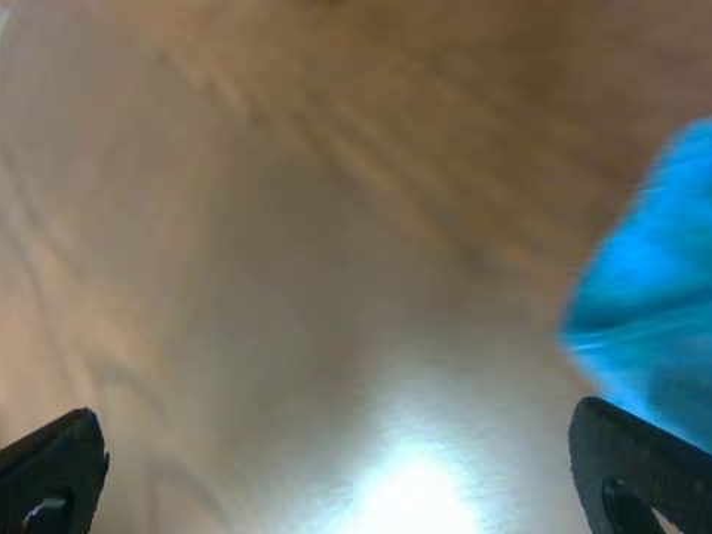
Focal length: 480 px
> gripper has to go right for the cloth seen at [683, 331]? Reply YES or NO.
YES
> Does the TCP fall short of the cloth seen at [683, 331] after 10 cm along its heading? Reply YES or NO.
NO
